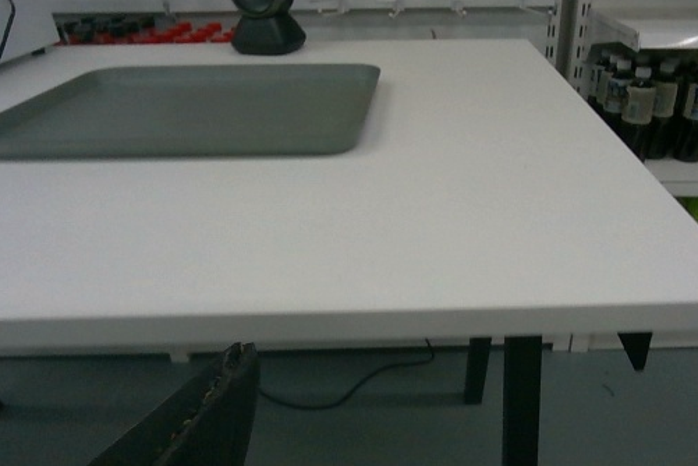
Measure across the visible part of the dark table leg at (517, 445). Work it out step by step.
Physical size ≈ 3.7 cm
Edges: (503, 445), (537, 446)
Apparent size = √((537 − 503)² + (446 − 445)²) = 34 px
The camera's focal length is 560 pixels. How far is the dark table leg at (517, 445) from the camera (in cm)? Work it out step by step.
Depth = focal length × physical size / apparent size = 560 × 3.7 / 34 = 60.9 cm
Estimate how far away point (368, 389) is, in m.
1.234
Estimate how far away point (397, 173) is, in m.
0.449
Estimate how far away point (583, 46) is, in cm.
136.7
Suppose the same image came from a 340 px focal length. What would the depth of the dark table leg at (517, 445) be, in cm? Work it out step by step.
Depth = focal length × physical size / apparent size = 340 × 3.7 / 34 = 37.0 cm
